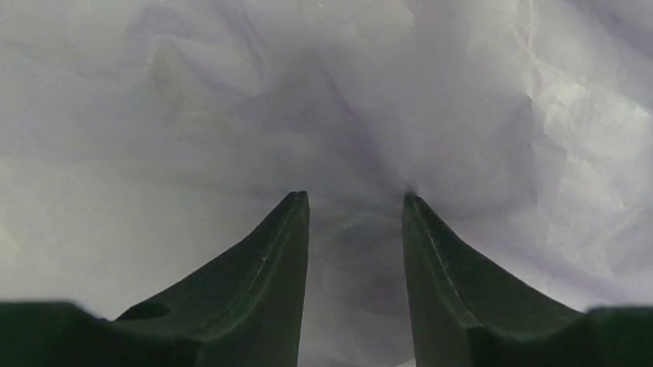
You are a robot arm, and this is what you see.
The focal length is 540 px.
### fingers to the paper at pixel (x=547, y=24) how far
6.8 centimeters

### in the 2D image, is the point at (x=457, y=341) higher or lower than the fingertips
lower

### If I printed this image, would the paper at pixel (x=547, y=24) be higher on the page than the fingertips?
yes

